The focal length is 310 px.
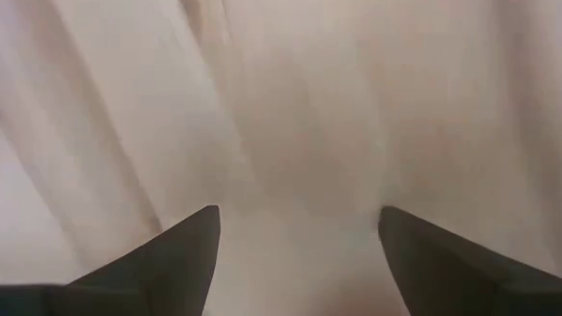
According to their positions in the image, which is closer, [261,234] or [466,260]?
[466,260]

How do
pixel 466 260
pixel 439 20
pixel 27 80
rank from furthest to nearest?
1. pixel 27 80
2. pixel 439 20
3. pixel 466 260

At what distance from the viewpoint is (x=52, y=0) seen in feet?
0.372

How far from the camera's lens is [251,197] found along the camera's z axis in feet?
0.397

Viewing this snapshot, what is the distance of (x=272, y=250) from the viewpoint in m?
0.125

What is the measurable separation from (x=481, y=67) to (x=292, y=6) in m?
0.065

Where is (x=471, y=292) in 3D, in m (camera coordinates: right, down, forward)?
(0.040, 0.028, 0.065)

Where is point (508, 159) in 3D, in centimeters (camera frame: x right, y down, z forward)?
(7.8, 0.1, 10.7)

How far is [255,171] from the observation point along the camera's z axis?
119 mm

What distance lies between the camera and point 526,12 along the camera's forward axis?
0.097 meters

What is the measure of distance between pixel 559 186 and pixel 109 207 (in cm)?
16.9

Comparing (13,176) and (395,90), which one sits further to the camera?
(13,176)

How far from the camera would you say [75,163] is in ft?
0.417

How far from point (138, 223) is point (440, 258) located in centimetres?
11.3

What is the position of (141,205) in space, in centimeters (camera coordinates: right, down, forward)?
(-5.8, 2.0, 12.8)

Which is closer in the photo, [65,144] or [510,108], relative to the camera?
[510,108]

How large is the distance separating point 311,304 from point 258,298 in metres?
0.022

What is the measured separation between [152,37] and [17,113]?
68 millimetres

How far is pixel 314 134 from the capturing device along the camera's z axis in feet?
0.370

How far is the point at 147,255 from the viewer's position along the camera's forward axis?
6.7 centimetres

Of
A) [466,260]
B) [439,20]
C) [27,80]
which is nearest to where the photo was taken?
[466,260]

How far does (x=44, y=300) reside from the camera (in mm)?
34

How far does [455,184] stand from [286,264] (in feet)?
0.229
